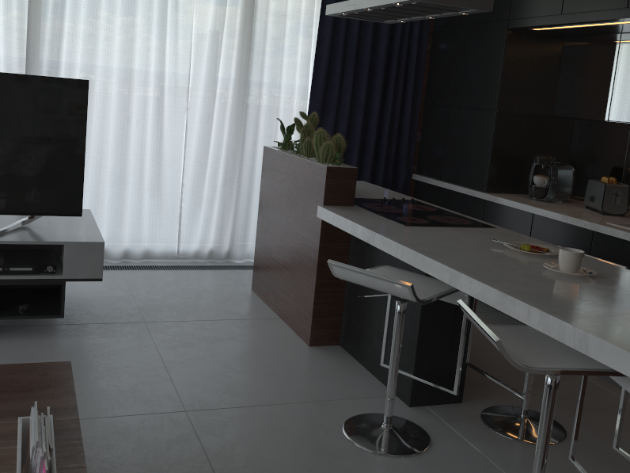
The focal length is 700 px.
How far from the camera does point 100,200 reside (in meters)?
4.87

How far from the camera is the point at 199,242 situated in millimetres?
5244

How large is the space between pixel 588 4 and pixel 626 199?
1.17 m

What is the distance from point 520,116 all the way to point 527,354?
3068 millimetres

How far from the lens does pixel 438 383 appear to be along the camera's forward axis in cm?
319

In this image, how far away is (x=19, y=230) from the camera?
137 inches

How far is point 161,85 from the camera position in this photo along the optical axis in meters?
4.81

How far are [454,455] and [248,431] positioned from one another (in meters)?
0.80

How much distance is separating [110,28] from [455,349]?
123 inches

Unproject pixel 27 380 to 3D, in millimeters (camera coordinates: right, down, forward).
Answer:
(-915, 458, 2221)

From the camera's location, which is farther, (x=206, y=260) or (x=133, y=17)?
(x=206, y=260)

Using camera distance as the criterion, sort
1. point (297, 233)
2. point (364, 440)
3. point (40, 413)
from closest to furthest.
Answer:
point (40, 413), point (364, 440), point (297, 233)

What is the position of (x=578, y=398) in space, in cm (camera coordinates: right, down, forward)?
(87, 53, 241)

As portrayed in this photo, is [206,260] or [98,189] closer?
[98,189]

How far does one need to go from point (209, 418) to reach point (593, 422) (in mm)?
1695

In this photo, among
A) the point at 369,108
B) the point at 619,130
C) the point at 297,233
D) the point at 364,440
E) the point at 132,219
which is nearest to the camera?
the point at 364,440

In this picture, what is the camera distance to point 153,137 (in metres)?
4.92

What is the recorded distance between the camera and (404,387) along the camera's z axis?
10.5 ft

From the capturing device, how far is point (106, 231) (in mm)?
4978

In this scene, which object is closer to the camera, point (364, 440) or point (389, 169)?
point (364, 440)

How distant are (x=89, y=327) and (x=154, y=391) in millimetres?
846

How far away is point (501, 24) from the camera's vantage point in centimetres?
468

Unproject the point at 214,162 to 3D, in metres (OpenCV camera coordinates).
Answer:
(-0.75, -0.55, 5.14)
